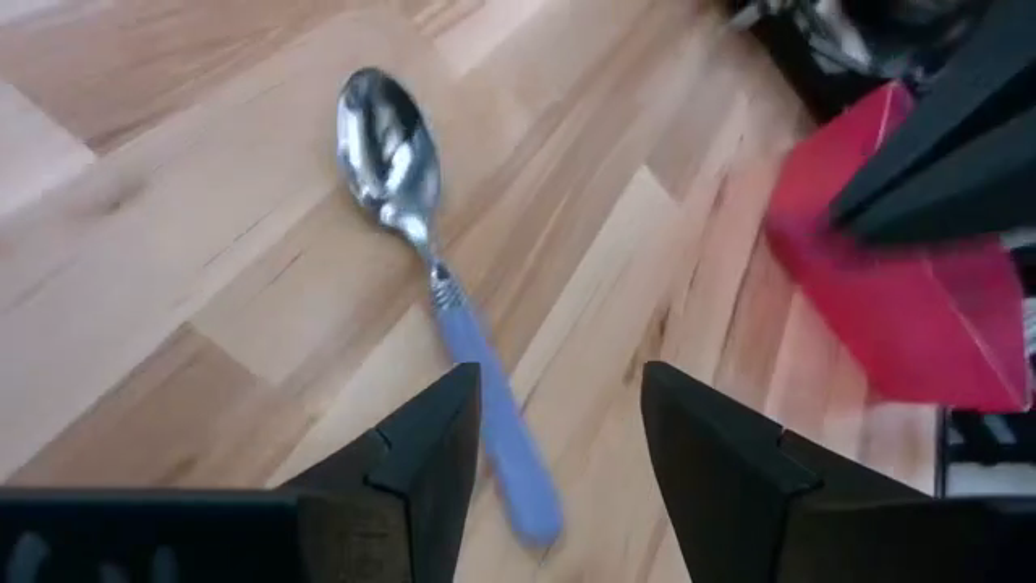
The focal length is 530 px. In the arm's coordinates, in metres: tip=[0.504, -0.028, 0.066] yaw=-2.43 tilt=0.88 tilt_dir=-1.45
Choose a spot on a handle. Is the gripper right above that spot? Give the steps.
Handle: pixel (530, 496)
Where the gripper would land: (423, 421)
Gap right in the image ≈ 0.040 m
Gap up in the image ≈ -0.023 m
Image right, in the arm's axes = (cos(yaw), sin(yaw)) = (cos(-2.43), sin(-2.43)) = (-0.757, -0.653)
Image up, in the arm's axes = (-sin(yaw), cos(yaw)) = (0.653, -0.757)
Move = gap right × image right + gap up × image up = 0.040 × (-0.757, -0.653) + (-0.023) × (0.653, -0.757) = (-0.045, -0.009) m
New position = tip + move = (0.504, -0.028) + (-0.045, -0.009) = (0.459, -0.037) m
Distance to move = √((-0.045)² + (-0.009)²) = 0.046 m
Lined up (within 0.02 m)? 0.046 ≥ 0.02, so no
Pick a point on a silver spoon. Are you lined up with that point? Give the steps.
Silver spoon: pixel (386, 146)
Where the gripper would land: (423, 421)
Gap right in the image ≈ -0.026 m
Gap up in the image ≈ 0.085 m
Image right, in the arm's axes = (cos(yaw), sin(yaw)) = (cos(-2.43), sin(-2.43)) = (-0.757, -0.653)
Image up, in the arm's axes = (-sin(yaw), cos(yaw)) = (0.653, -0.757)
Move = gap right × image right + gap up × image up = -0.026 × (-0.757, -0.653) + 0.085 × (0.653, -0.757) = (0.075, -0.047) m
New position = tip + move = (0.504, -0.028) + (0.075, -0.047) = (0.579, -0.075) m
Distance to move = √(0.075² + (-0.047)²) = 0.089 m
Lined up (within 0.02 m)? 0.089 ≥ 0.02, so no
